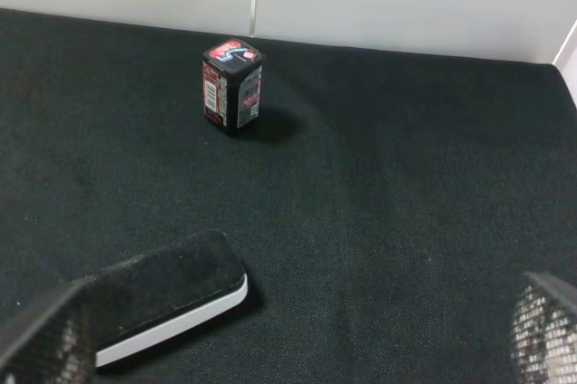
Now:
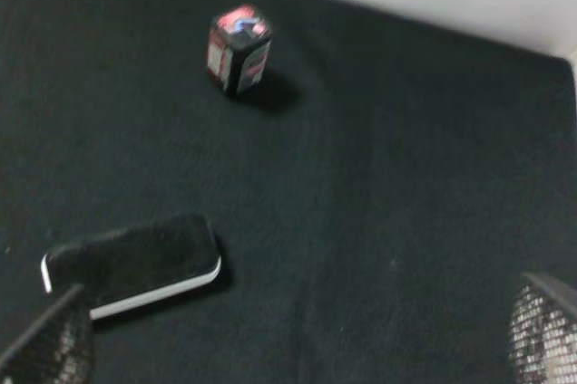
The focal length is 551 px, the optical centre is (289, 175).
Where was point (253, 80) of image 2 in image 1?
[251, 112]
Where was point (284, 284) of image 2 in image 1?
[320, 297]
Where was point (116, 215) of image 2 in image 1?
[131, 254]
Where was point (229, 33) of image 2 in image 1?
[222, 60]
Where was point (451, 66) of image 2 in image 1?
[440, 82]
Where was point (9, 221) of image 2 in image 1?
[19, 275]
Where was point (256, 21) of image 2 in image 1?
[245, 49]
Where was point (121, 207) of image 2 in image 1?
[134, 246]
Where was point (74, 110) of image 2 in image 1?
[77, 165]
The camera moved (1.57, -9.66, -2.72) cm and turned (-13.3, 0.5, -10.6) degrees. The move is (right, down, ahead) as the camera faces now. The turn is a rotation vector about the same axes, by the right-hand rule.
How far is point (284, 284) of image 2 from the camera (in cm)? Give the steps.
Same point in image 1: (320, 297)
Lens distortion: small
With the camera's turn undone = (320, 297) rotated by (13.3, -0.5, 10.6) degrees = (304, 171)
Parallax in y = 171 - 284 = -113 px
Pixels from centre = 171 - 175 = -4 px
Depth = (focal length × move down - pixels from centre × move ahead) / parallax = (551 × (-9.66) - (-4) × (-2.72)) / (-113) = (-5322.66 - 10.88) / (-113) = -5333.54 / (-113) = 47.2 cm
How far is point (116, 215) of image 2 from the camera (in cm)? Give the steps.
Same point in image 1: (131, 254)
Lens distortion: small
With the camera's turn undone = (131, 254) rotated by (13.3, -0.5, 10.6) degrees = (126, 95)
Parallax in y = 95 - 215 = -120 px
Pixels from centre = 95 - 175 = -80 px
Depth = (focal length × move down - pixels from centre × move ahead) / parallax = (551 × (-9.66) - (-80) × (-2.72)) / (-120) = (-5322.66 - 217.6) / (-120) = -5540.26 / (-120) = 46.2 cm
